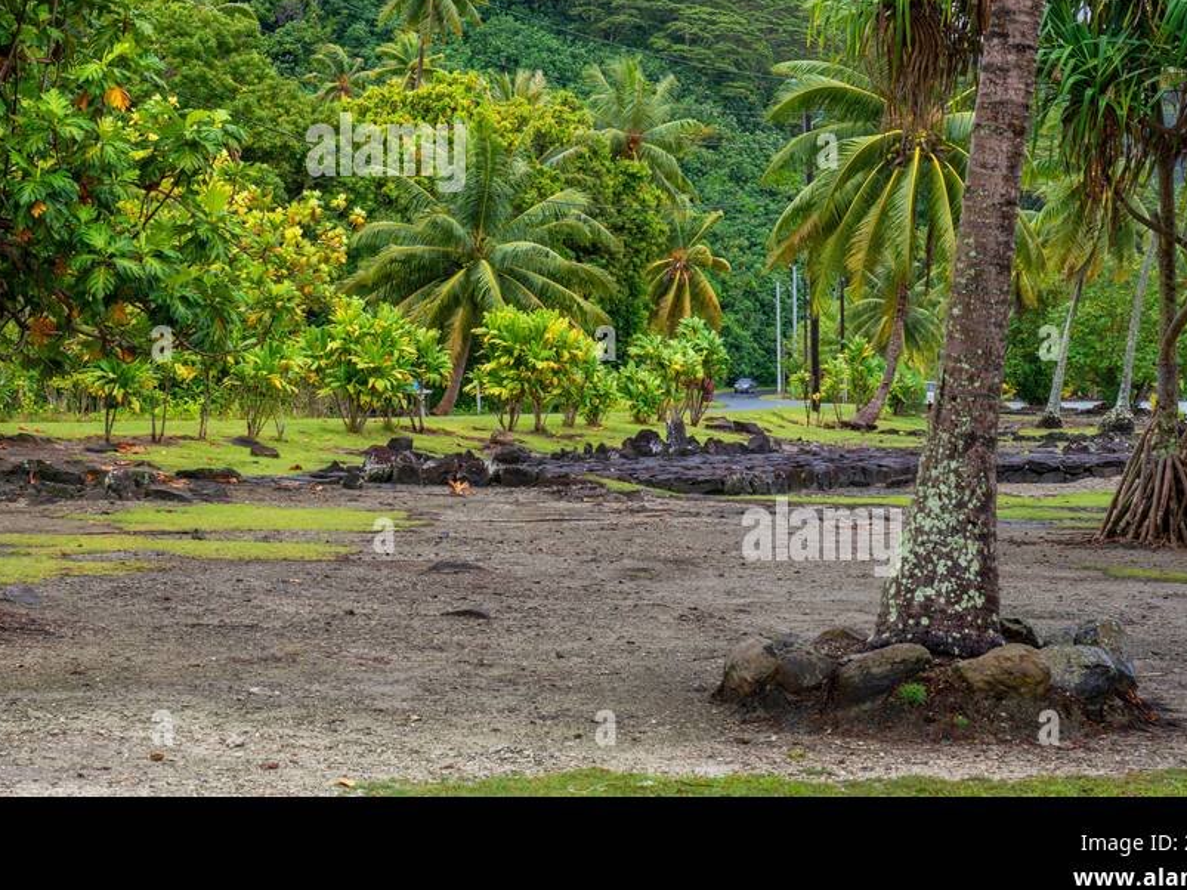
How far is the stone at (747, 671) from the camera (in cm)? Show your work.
Edge pixels: (761, 638), (736, 704)
Physical size ~ 30.9 cm
Size in the image = sqrt((761 - 736)**2 + (704 - 638)**2) = 71 px
Focal length ~ 1660 px
Distance from the camera = focal length * physical size / size in the image = 1660 * 30.9 / 71 = 722.5 cm
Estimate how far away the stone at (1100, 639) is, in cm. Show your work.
Edge pixels: (1069, 634), (1128, 654)
Physical size ~ 29.9 cm
Size in the image = sqrt((1128 - 1069)**2 + (654 - 634)**2) = 62 px
Distance from the camera = focal length * physical size / size in the image = 1660 * 29.9 / 62 = 800.5 cm
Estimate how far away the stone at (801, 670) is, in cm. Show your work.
Edge pixels: (774, 672), (835, 672)
Physical size ~ 26.4 cm
Size in the image = 835 - 774 = 61 px
Distance from the camera = focal length * physical size / size in the image = 1660 * 26.4 / 61 = 718.4 cm
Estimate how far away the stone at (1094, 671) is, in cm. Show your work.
Edge pixels: (1048, 675), (1133, 675)
Physical size ~ 35.7 cm
Size in the image = 1133 - 1048 = 85 px
Distance from the camera = focal length * physical size / size in the image = 1660 * 35.7 / 85 = 697.2 cm
